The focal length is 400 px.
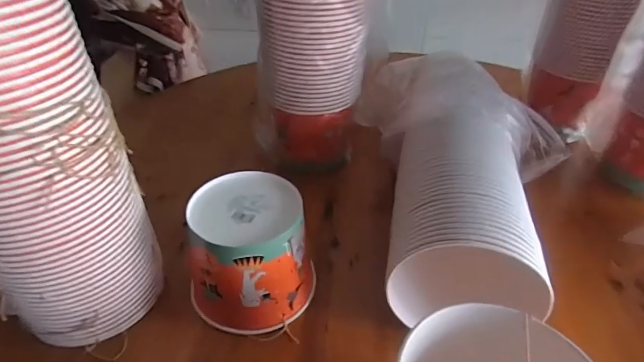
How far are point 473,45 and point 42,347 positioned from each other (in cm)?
168.1

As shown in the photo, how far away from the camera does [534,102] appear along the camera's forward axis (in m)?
0.832

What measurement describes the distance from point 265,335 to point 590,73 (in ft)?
2.387

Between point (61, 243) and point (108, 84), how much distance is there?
924 mm

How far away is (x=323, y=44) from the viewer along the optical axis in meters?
0.571

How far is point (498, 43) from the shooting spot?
1.546 m

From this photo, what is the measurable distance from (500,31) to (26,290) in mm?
1630

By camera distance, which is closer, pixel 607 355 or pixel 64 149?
pixel 64 149

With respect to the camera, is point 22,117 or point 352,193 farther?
point 352,193

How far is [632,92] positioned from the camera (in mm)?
646

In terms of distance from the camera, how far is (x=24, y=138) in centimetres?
31.4

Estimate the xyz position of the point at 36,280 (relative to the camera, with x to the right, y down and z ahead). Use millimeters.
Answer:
(-285, 99, 395)

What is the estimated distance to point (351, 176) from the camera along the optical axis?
720 millimetres

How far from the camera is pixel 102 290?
439 millimetres

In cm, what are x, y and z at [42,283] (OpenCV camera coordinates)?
(-28.1, 10.3, 39.8)

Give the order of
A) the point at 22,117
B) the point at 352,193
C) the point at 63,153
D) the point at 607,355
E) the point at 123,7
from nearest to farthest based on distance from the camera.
the point at 22,117 < the point at 63,153 < the point at 607,355 < the point at 352,193 < the point at 123,7

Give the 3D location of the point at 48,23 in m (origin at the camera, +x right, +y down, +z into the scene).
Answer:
(-0.232, -0.133, 0.335)

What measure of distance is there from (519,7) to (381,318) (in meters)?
1.372

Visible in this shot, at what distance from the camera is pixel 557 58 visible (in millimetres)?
758

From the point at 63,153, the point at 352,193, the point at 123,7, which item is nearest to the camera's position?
the point at 63,153

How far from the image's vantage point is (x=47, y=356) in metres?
0.441

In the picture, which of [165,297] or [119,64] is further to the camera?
[119,64]

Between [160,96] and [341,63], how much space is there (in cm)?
82.1
